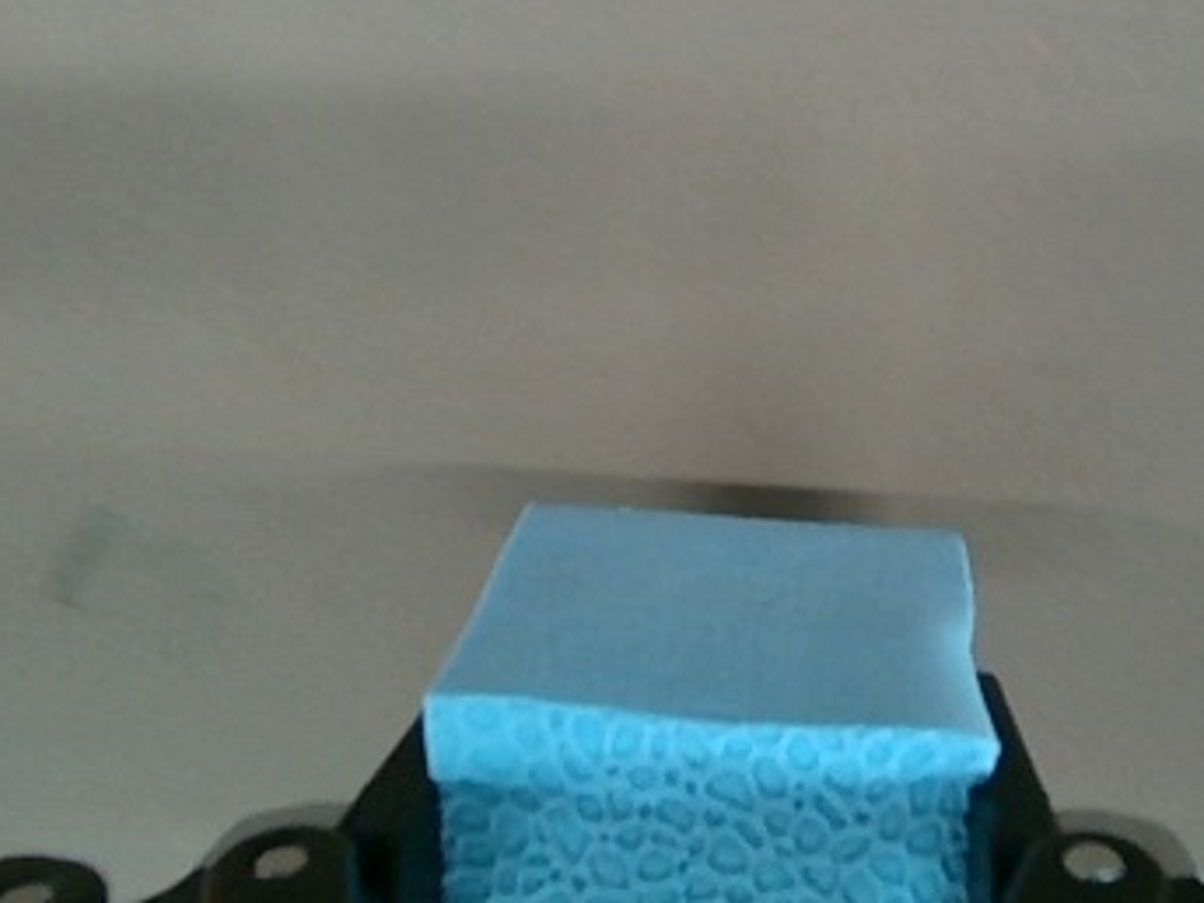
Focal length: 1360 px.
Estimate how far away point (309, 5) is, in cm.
19.4
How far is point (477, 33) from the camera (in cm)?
19.4
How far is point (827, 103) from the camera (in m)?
0.20
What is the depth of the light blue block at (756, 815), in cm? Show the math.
True size ~ 5.0 cm
Endpoints: (445, 803), (963, 823)
Size in the image = sqrt((963 - 445)**2 + (823 - 803)**2) = 518 px
Depth = focal length * true size / size in the image = 1360 * 5.0 / 518 = 13.1 cm
